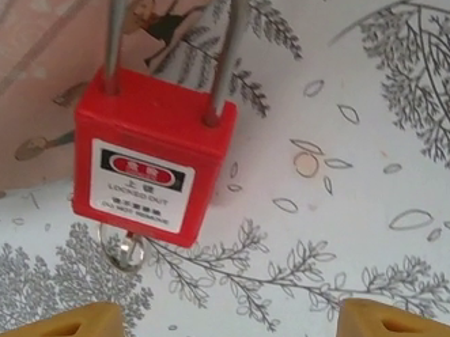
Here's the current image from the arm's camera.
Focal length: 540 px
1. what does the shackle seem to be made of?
It looks like silvery metal, probably steel.
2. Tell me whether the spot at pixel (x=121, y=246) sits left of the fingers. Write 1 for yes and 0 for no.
1
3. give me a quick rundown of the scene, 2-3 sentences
A red lockout padlock with a warning label lies on a pale surface printed with grey leaves and branches. A metal ring hangs at its lower end, and a pinkish illustrated area fills the upper left. Two orange-yellow gripper tips show at the bottom edge.
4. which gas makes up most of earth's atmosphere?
nitrogen
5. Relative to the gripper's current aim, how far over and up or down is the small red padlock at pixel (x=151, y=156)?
left: 2.0 centimeters and up: 0.7 centimeters
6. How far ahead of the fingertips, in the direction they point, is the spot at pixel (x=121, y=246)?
9.0 centimeters
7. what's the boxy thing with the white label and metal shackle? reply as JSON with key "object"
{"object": "padlock"}
